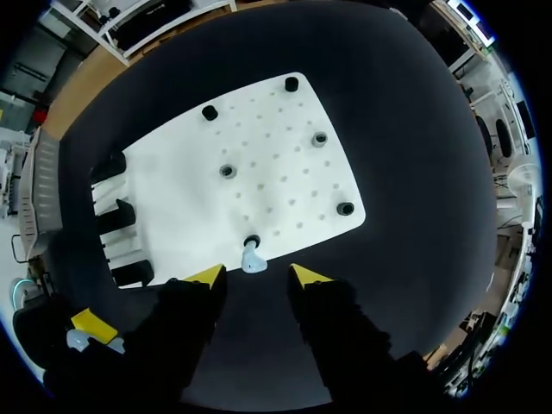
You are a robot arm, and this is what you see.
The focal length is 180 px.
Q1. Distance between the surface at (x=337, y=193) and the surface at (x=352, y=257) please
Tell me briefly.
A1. The estimated distance from the surface at (x=352, y=257) to the surface at (x=337, y=193) is 61mm.

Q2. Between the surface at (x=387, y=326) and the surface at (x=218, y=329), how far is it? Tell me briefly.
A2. Going straight from the surface at (x=218, y=329) to the surface at (x=387, y=326) covers 199mm.

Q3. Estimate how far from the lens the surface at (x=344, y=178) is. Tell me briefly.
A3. The z-distance from the camera to the surface at (x=344, y=178) is 146mm.

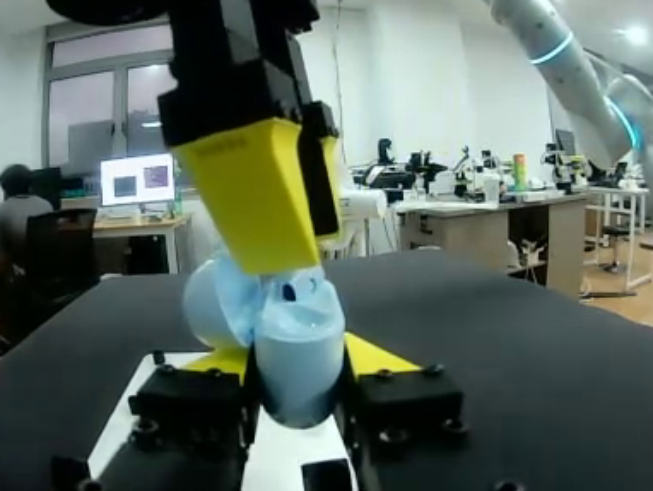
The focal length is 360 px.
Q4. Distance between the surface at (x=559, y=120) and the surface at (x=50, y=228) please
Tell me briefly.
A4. The estimated distance from the surface at (x=50, y=228) to the surface at (x=559, y=120) is 4405mm.

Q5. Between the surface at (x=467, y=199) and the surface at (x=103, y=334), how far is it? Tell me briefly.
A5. Going straight from the surface at (x=103, y=334) to the surface at (x=467, y=199) covers 1682mm.

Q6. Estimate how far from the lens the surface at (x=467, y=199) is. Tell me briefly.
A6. The z-distance from the camera to the surface at (x=467, y=199) is 1695mm.

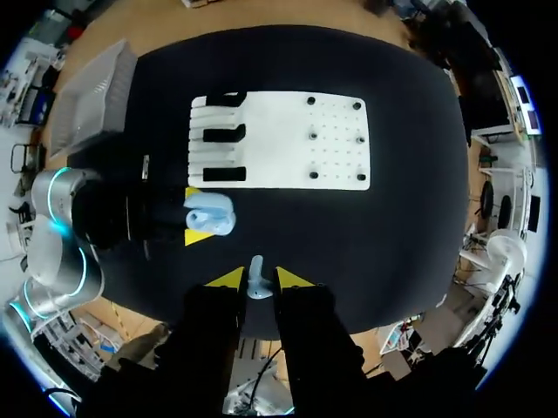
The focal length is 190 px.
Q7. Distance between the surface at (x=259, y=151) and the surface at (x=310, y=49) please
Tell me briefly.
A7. The estimated distance from the surface at (x=310, y=49) to the surface at (x=259, y=151) is 231mm.

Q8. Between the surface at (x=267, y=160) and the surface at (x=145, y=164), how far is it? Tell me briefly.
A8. Going straight from the surface at (x=145, y=164) to the surface at (x=267, y=160) covers 173mm.

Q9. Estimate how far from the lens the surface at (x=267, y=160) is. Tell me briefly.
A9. The z-distance from the camera to the surface at (x=267, y=160) is 274mm.

